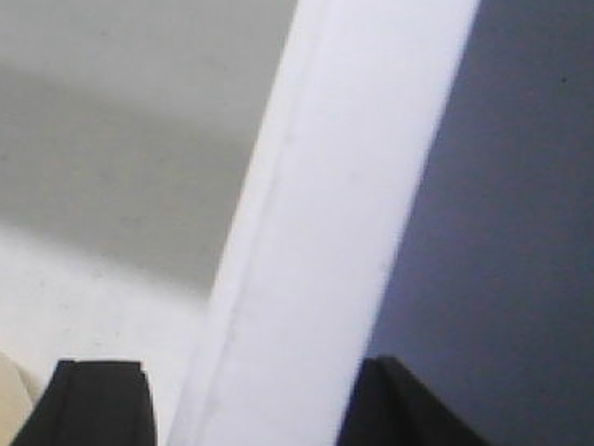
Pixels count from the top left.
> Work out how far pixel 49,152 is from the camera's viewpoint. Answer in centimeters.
About 30.9 centimeters from the camera.
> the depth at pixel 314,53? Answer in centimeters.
8.5 centimeters.
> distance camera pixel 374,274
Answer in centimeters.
It's about 8.7 centimeters away.
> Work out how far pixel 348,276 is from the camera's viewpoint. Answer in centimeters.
I'd estimate 8.6 centimeters.
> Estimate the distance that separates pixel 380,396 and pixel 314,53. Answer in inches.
About 1.7 inches.
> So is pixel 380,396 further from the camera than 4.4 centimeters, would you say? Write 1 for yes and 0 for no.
1
